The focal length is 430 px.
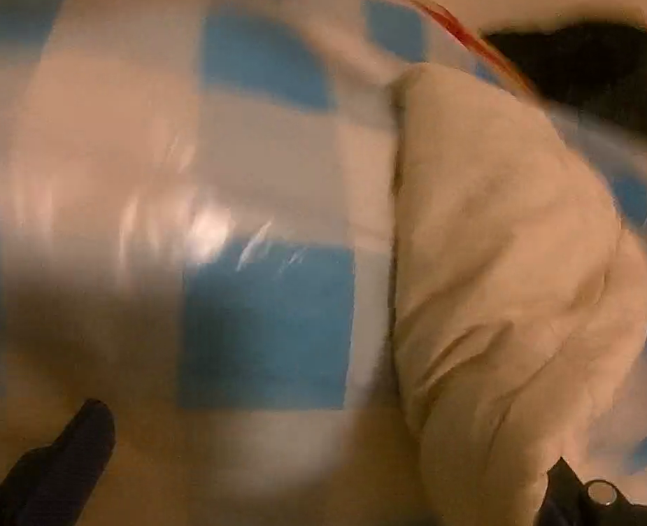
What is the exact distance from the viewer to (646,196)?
1.070 feet

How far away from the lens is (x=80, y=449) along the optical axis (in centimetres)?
8.2

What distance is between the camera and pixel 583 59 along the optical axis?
0.350m

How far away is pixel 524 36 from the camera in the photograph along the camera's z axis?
0.387 m

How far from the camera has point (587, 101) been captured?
353mm

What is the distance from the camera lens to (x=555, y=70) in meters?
0.374

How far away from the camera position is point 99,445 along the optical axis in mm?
90

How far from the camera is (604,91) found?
13.70 inches

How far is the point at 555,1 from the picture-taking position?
0.363 meters
